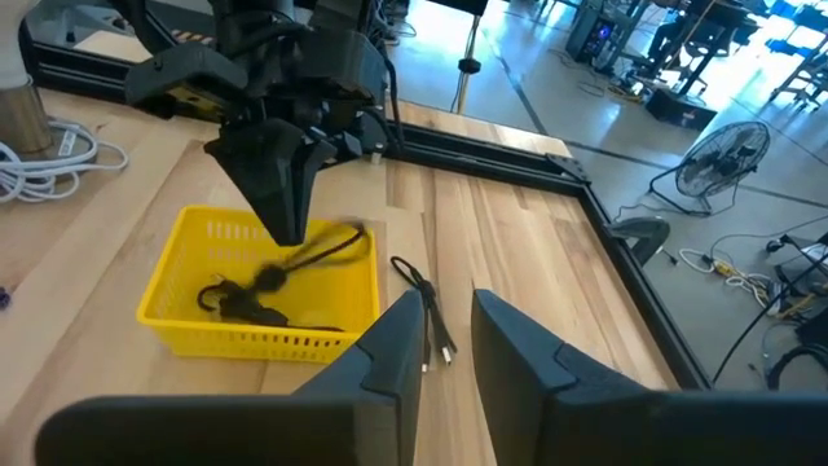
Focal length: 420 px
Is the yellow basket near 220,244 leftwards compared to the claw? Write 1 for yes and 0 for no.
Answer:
1
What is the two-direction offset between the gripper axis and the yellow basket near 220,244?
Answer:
left by 16.9 centimeters; down by 7.4 centimeters
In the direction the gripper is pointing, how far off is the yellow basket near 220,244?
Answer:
22.9 centimeters
